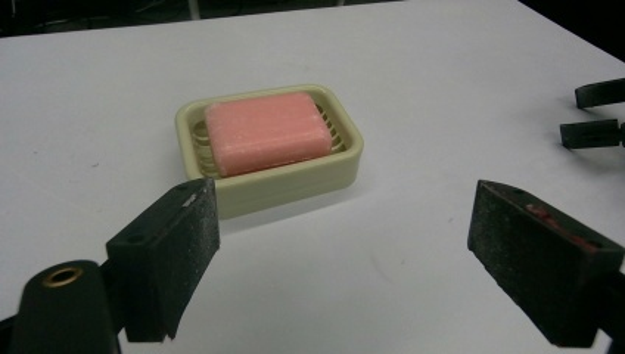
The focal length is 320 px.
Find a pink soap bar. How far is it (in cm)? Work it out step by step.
Pixel: (267, 130)
Edge pixels: (211, 142), (324, 119)
Size in pixels = sqrt((324 - 211)**2 + (142 - 119)**2) = 115 px
Physical size ~ 7.5 cm
Distance from the camera = focal length * physical size / size in pixels = 320 * 7.5 / 115 = 20.9 cm
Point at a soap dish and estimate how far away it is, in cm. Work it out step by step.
Pixel: (251, 192)
Edge pixels: (184, 166), (353, 124)
Size in pixels = sqrt((353 - 184)**2 + (166 - 124)**2) = 174 px
Physical size ~ 12.0 cm
Distance from the camera = focal length * physical size / size in pixels = 320 * 12.0 / 174 = 22.1 cm
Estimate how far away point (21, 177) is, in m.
0.214
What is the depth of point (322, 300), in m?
0.187
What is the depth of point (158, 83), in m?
0.290
